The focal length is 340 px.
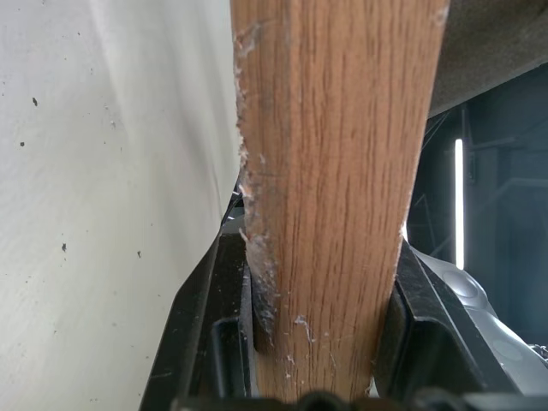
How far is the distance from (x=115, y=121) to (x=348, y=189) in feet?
0.67

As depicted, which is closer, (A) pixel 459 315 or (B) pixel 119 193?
(A) pixel 459 315

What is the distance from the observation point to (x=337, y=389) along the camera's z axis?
0.07 m

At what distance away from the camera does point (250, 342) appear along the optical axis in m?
0.06

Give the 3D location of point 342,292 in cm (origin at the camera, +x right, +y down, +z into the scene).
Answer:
(1.2, 1.6, 6.1)

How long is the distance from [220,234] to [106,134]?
0.17 metres

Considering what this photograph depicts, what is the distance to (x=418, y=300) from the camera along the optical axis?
2.44 inches

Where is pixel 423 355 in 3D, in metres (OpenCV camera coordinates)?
(0.027, 0.027, 0.061)

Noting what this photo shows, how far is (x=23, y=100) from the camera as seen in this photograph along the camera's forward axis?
141mm

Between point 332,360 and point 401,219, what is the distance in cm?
3.3

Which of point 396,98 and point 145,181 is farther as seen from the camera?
point 145,181

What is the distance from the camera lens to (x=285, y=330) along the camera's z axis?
0.07 m

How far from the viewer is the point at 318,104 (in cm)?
5.2

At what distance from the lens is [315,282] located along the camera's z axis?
2.38 inches

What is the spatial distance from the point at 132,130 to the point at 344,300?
0.728 feet

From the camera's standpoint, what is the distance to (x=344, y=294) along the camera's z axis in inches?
2.42

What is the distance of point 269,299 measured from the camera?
0.212 feet

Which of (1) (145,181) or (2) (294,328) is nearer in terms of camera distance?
(2) (294,328)

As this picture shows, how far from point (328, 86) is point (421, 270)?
0.143ft

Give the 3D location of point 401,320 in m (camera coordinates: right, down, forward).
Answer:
(0.023, 0.021, 0.060)
